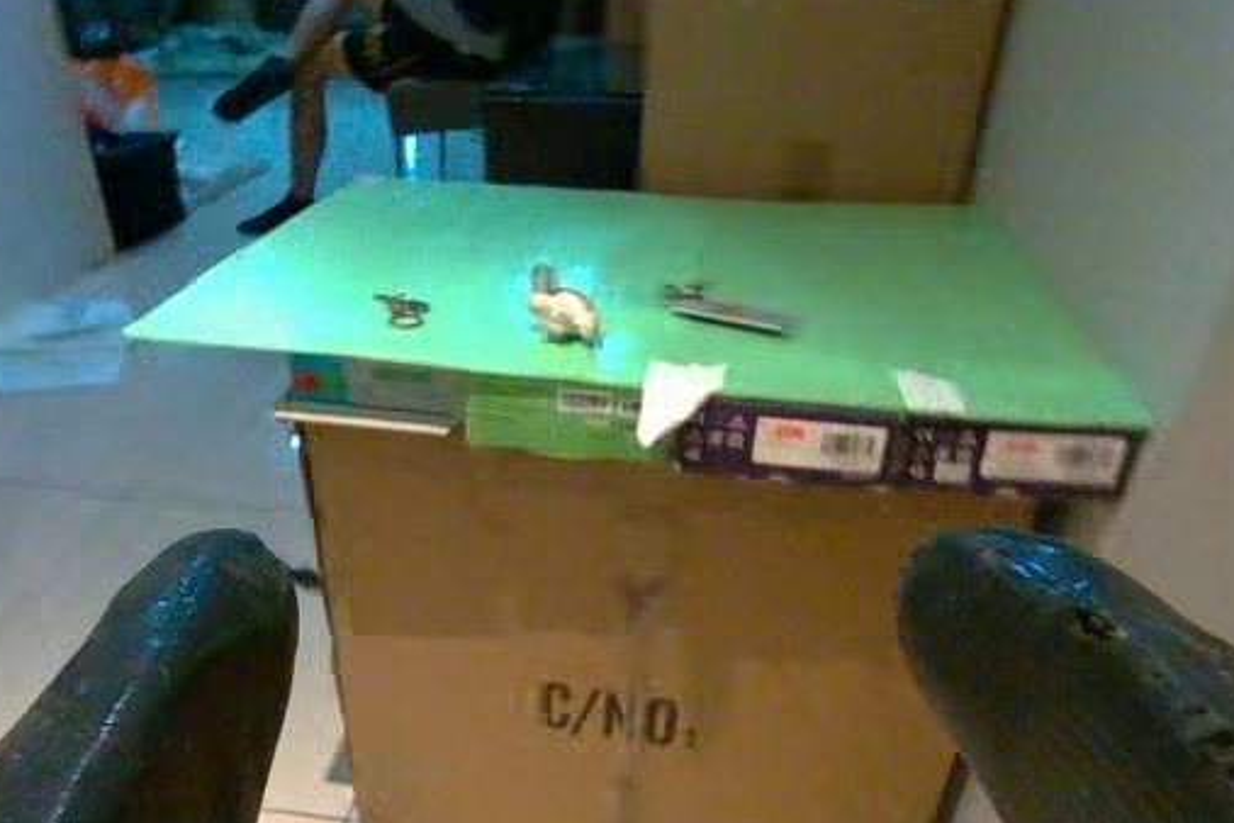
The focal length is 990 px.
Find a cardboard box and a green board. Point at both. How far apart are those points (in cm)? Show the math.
Cardboard box: at (621, 692), depth ≈ 76.1 cm
Green board: at (792, 300), depth ≈ 69.6 cm
Offset across the image ≈ 31.1 cm
Depth offset = 76.1 − 69.6 = 6.5 cm
Total distance = √(offset across the image² + depth offset²) = √(31.1² + 6.5²) = 31.8 cm
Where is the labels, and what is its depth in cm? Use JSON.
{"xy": [821, 446], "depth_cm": 56.0}
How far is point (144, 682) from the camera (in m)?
0.070
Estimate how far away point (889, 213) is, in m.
0.895
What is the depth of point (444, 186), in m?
0.970
